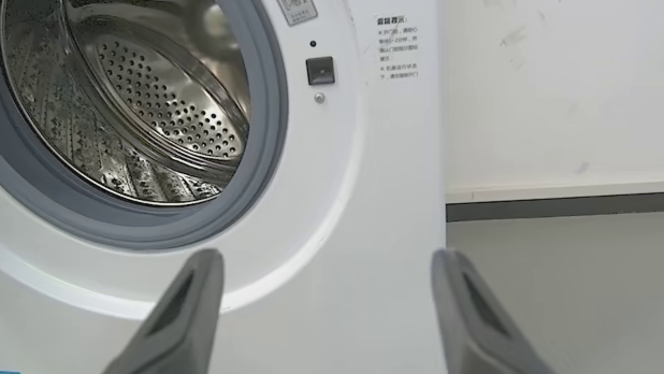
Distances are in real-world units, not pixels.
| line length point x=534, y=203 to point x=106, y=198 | 84 cm |
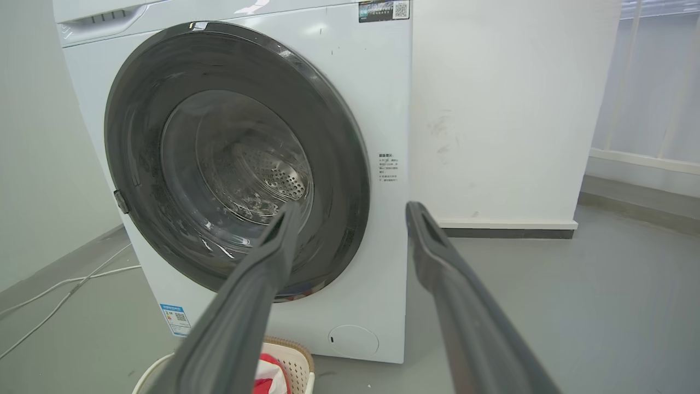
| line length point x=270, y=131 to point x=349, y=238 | 23 cm |
